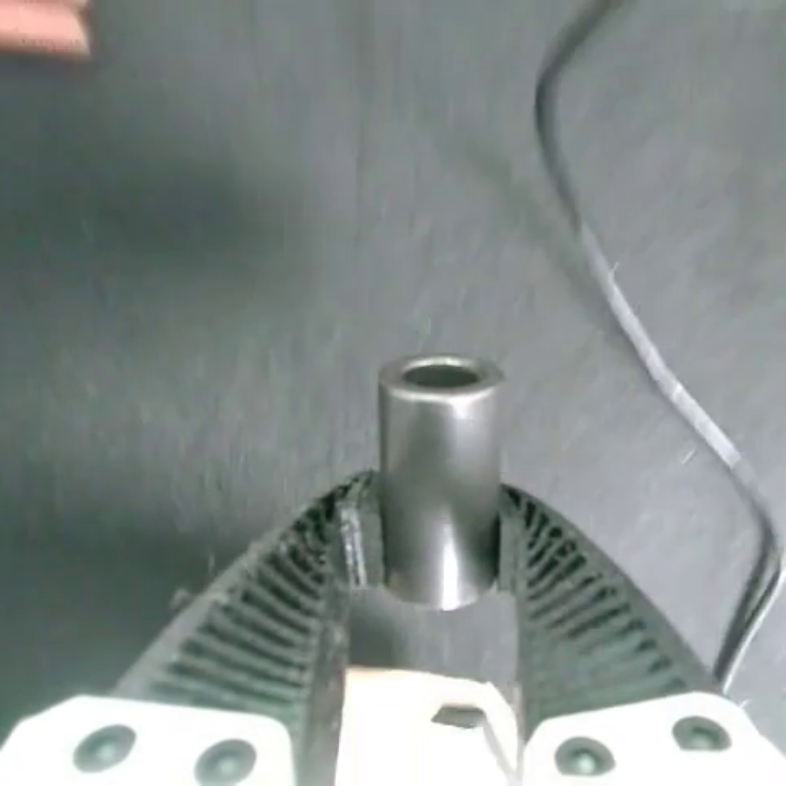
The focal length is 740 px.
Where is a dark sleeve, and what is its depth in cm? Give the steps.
Position in the image: (442, 441)
Edges: (434, 607), (442, 355)
Span in the image = sqrt((442 - 434)**2 + (607 - 355)**2) = 252 px
Physical span ~ 4.1 cm
Depth = focal length * physical span / span in the image = 740 * 4.1 / 252 = 12.0 cm
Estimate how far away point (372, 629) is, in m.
0.221
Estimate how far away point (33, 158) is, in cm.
20.1
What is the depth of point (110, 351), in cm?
20.9
